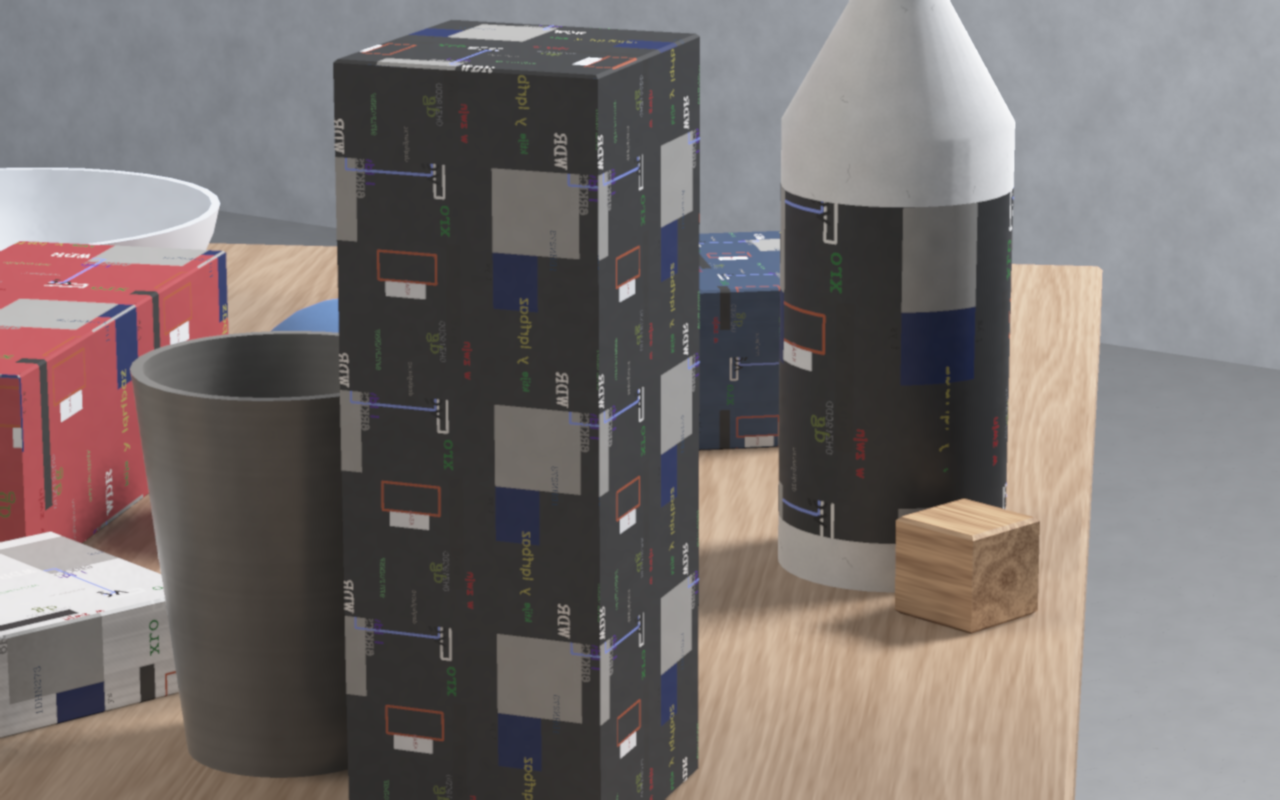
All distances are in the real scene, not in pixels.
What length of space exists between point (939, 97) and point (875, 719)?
19.4cm

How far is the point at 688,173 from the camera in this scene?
0.930 meters

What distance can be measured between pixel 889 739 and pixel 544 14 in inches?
149.35

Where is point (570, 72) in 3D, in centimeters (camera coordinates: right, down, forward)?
(-1.6, -7.6, 87.2)

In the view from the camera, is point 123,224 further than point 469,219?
Yes

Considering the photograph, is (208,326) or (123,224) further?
(123,224)

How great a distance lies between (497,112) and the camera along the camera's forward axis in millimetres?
879

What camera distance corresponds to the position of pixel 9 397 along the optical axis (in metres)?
1.122

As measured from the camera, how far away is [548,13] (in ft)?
15.556

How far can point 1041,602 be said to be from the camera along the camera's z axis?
3.668ft

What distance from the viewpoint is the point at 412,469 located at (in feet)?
2.980

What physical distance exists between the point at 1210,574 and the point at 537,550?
2641mm

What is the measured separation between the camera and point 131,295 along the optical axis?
4.020 ft

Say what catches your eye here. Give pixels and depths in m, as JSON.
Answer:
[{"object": "cup", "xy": [251, 544], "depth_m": 0.950}]

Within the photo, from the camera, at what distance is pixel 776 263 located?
1.314 metres

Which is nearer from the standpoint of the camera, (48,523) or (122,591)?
(122,591)

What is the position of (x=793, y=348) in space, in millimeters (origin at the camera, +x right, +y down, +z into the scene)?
(46, -15, 1129)

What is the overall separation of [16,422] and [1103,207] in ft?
10.825
